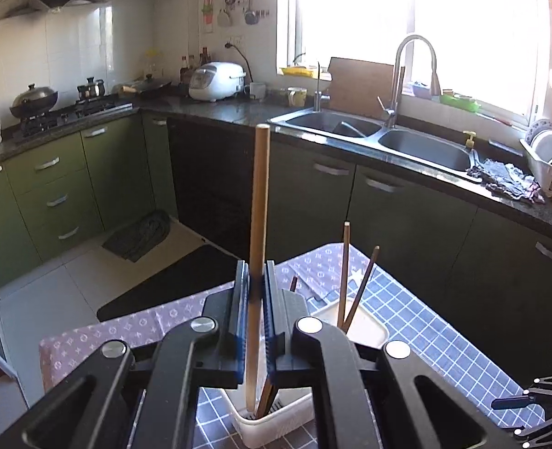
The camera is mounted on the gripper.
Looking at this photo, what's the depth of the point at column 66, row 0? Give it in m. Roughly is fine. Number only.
0.9
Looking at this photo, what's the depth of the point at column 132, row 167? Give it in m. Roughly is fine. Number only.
1.6
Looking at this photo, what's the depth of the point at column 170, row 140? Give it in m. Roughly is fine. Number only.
1.4
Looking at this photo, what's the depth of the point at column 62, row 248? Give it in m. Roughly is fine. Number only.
1.3
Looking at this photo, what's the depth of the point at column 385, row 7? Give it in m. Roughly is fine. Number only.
1.0
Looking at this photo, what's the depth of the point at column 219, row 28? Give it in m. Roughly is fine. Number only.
1.5
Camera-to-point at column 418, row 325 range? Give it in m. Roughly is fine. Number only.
0.4
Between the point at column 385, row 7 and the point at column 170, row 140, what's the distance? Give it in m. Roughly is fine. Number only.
1.3
